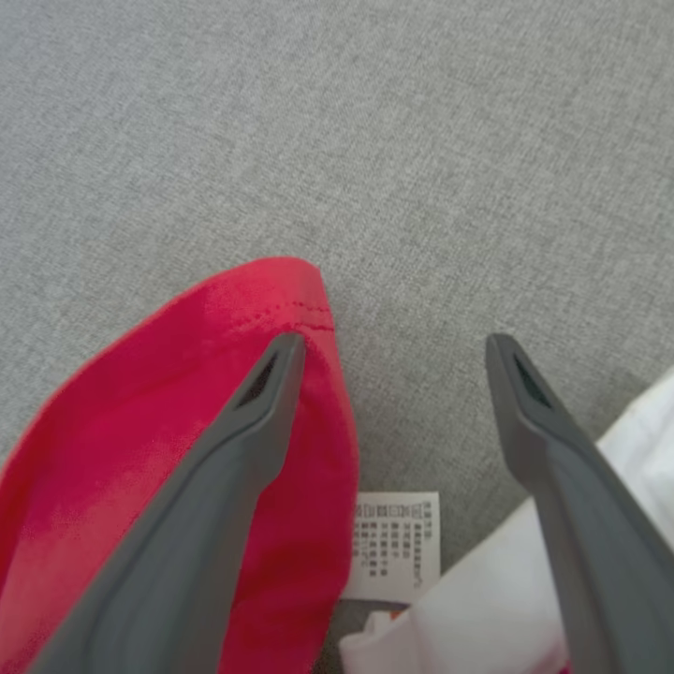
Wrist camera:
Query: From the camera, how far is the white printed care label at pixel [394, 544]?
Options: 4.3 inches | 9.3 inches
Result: 4.3 inches
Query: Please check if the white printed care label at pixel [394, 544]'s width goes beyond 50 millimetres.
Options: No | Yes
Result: No
